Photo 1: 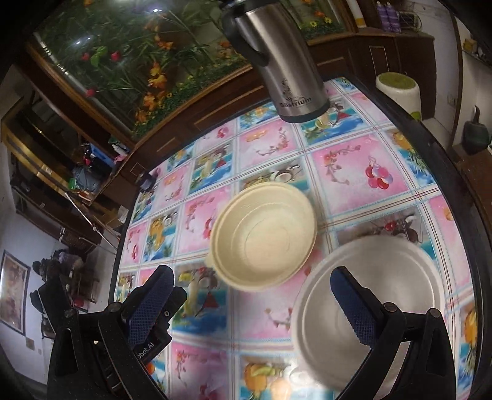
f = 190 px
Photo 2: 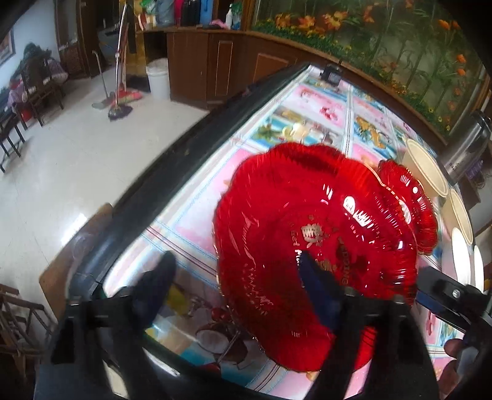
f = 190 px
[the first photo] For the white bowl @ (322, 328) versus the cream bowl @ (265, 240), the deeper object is the cream bowl.
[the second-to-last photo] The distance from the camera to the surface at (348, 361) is 12.7cm.
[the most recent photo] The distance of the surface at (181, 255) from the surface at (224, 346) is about 8.2cm.
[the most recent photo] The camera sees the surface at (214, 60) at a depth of 110.8cm.
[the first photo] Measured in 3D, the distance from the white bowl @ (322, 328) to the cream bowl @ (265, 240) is 14.8cm.
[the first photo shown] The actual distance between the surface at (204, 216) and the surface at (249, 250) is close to 13.3cm.
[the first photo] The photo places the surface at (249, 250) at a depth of 27.6cm.
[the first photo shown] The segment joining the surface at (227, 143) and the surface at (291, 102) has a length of 19.6cm.
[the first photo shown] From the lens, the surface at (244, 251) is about 27.9cm away.
